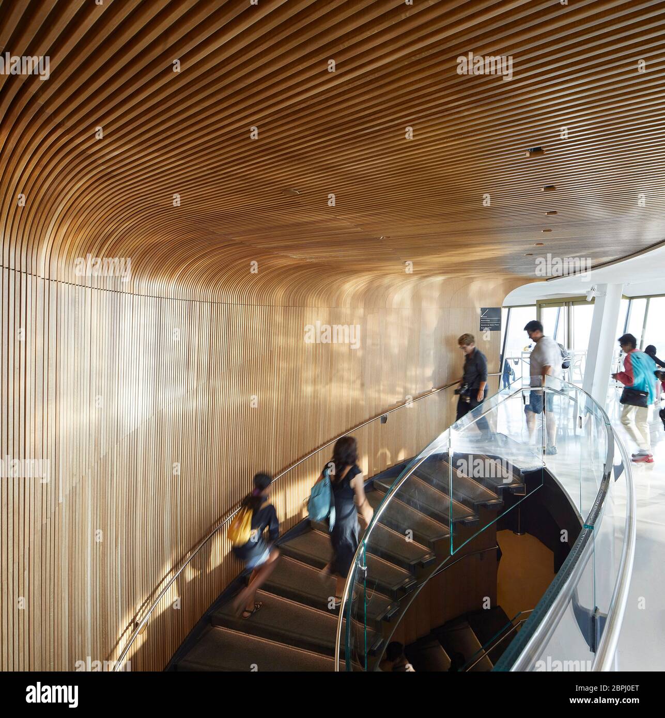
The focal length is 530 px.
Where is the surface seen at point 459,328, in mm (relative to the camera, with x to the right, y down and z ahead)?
(2765, -657, 11445)

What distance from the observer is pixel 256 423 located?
24.1 feet

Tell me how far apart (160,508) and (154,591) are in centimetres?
88

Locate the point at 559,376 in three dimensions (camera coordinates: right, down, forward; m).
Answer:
(3.26, 0.26, 7.55)

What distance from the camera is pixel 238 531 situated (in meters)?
5.59

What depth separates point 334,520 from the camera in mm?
5383

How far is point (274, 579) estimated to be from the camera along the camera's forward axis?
7059 mm

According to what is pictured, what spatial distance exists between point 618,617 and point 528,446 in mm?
4854

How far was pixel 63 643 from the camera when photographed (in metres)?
4.02

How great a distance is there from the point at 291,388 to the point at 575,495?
4.11m

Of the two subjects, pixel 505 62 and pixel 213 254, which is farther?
pixel 213 254

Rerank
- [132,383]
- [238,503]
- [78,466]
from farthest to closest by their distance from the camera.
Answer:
[238,503] → [132,383] → [78,466]

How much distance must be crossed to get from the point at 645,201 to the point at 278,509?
19.9ft

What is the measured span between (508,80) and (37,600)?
14.0 feet

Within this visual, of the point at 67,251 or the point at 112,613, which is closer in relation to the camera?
the point at 67,251

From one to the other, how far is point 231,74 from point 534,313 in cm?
1936

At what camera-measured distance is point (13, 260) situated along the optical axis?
3.26 meters

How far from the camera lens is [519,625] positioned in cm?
891

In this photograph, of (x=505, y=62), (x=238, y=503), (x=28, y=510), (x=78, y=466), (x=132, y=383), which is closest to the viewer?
(x=505, y=62)

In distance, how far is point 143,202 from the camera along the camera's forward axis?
3.94 metres

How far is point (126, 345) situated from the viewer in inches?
196

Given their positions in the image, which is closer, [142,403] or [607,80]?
[607,80]

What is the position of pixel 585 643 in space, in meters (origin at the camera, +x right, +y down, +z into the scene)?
(1.26, 1.42, 2.62)
